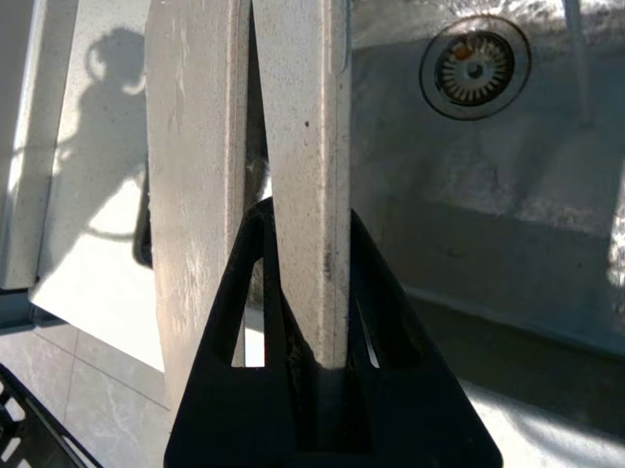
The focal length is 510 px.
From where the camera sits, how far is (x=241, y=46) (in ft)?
0.462

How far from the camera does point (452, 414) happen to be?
0.081 meters

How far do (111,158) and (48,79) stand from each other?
13.3cm

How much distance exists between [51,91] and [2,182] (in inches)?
4.91

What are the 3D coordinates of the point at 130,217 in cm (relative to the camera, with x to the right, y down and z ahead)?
(-20.1, -1.8, 53.7)

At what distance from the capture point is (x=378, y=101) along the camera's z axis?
0.636m

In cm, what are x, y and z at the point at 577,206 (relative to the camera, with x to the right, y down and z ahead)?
(26.3, -2.8, 54.8)

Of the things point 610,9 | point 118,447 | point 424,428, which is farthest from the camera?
point 118,447

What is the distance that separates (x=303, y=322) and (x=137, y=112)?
0.502 meters

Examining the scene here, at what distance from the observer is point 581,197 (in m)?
0.547

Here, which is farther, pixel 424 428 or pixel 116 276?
pixel 116 276

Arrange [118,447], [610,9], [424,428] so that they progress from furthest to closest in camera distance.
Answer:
[118,447], [610,9], [424,428]

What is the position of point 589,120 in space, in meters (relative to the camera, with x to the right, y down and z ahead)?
(0.274, -0.114, 0.545)

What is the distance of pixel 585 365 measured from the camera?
0.512 m

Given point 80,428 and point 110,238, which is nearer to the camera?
point 110,238

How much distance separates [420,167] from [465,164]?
0.049m

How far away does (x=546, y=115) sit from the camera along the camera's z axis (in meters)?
0.560

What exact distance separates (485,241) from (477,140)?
11.2 cm

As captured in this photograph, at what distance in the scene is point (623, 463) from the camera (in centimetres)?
37.8

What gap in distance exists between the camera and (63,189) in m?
0.589

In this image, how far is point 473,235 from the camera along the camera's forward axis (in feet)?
1.924

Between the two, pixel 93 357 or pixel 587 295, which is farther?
pixel 93 357

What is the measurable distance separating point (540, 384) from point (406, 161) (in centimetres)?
28.0
